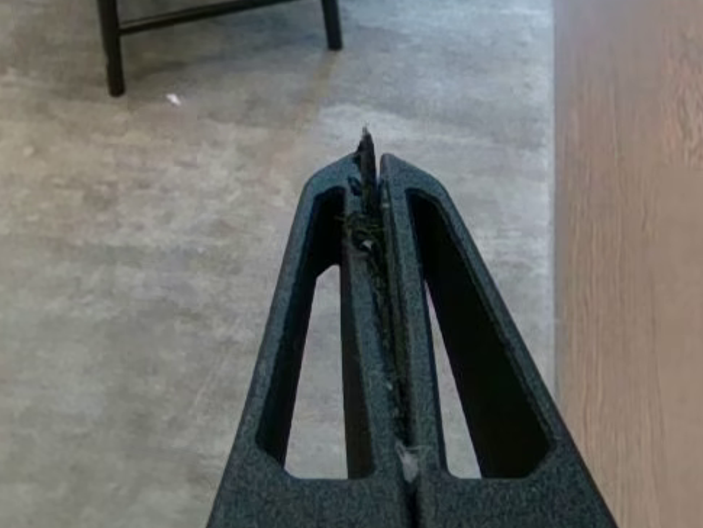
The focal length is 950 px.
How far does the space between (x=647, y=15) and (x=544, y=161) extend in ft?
1.473

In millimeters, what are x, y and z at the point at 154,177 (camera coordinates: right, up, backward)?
(-320, 139, -1505)

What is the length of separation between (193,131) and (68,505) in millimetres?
665

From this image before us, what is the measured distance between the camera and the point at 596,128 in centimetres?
159.9

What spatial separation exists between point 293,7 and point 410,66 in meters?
0.265

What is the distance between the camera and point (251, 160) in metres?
1.532

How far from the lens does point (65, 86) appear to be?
1.633 metres

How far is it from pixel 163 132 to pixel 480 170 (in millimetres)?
530

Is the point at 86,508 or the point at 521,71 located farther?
the point at 521,71

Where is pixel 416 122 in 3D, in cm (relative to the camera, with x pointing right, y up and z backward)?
(10.7, 23.8, -159.7)

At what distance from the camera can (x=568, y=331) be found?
1.352 meters

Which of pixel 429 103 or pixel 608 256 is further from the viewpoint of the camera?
pixel 429 103

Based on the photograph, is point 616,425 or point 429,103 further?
point 429,103

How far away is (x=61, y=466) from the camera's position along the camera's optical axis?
3.959 ft

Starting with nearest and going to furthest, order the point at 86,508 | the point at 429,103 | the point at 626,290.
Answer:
the point at 86,508 → the point at 626,290 → the point at 429,103

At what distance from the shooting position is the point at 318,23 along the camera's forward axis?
174.4 cm

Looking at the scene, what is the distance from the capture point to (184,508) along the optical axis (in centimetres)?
117.9

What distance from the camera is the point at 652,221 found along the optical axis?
148.0 centimetres

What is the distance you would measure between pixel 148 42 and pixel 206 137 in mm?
272

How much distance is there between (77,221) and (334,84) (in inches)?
19.98

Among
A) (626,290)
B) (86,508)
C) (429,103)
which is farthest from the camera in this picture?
(429,103)

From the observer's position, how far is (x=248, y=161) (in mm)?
1532

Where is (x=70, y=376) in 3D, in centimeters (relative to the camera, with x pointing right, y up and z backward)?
(-39.0, -15.6, -128.5)
